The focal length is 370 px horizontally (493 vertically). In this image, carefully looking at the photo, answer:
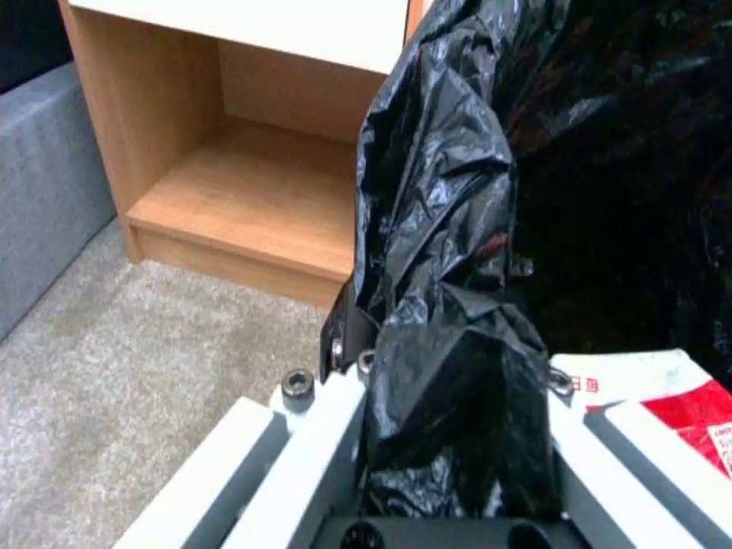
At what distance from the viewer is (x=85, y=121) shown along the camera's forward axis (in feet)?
1.760

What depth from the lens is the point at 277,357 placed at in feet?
1.635

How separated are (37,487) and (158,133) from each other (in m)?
0.376

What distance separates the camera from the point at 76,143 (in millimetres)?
526

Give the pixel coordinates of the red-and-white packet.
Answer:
(672, 397)

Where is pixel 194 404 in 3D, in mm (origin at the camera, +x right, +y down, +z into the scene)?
(-203, 117, 445)

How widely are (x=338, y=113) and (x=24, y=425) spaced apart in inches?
22.38

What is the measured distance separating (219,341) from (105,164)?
235 millimetres

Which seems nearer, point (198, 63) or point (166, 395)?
point (166, 395)

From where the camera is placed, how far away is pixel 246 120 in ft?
2.429

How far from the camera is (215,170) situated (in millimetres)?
621

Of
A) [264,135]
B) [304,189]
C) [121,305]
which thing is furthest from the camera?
[264,135]

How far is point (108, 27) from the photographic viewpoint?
17.59 inches

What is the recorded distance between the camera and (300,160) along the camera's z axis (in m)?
0.669

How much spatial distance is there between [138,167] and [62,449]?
29.5cm

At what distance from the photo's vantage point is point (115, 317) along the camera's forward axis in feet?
1.660

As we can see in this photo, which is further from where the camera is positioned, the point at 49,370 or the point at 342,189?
the point at 342,189

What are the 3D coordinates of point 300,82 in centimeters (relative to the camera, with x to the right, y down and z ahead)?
(-11.9, -26.9, 69.6)
